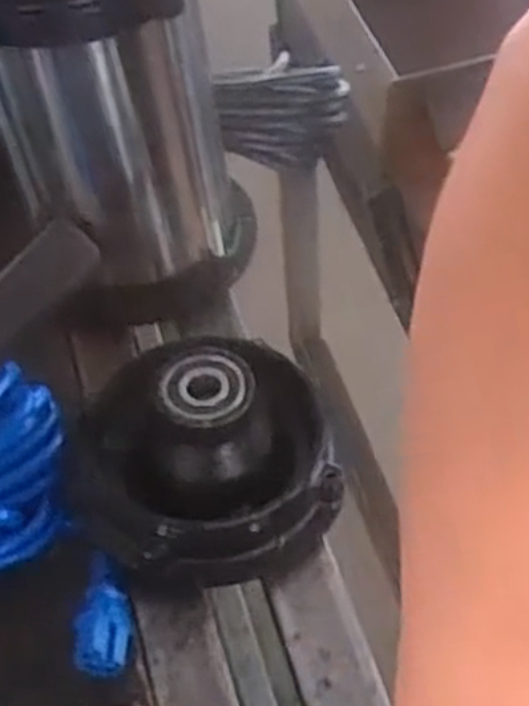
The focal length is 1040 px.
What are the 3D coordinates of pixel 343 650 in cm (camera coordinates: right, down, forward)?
(3.7, 13.7, 47.8)

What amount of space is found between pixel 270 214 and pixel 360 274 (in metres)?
0.23

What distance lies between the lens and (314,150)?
74.4cm

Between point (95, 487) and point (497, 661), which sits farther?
point (95, 487)

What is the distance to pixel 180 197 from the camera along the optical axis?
59.5 cm

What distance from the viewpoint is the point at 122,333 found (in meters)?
0.61

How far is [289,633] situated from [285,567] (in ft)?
0.12

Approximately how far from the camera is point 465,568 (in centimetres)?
30.2

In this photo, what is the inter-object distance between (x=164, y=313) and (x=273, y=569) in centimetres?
17.5

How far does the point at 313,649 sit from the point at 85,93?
0.29 m

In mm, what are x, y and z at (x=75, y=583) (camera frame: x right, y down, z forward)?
(-93, 113, 517)

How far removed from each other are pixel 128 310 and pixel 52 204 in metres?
0.08

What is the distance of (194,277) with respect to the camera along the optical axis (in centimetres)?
60.9

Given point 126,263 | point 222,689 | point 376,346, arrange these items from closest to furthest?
point 222,689 → point 126,263 → point 376,346

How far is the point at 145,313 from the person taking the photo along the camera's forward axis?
0.61m

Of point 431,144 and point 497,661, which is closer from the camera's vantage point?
point 497,661

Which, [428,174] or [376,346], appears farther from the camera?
[376,346]

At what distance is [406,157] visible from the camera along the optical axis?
2.409 ft

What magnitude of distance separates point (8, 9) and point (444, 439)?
30.7 centimetres

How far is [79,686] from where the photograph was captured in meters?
0.48

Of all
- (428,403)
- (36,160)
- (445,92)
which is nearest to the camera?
(428,403)

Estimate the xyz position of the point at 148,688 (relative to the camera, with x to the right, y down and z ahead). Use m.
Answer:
(-0.053, 0.154, 0.482)

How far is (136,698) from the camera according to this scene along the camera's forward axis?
0.47m
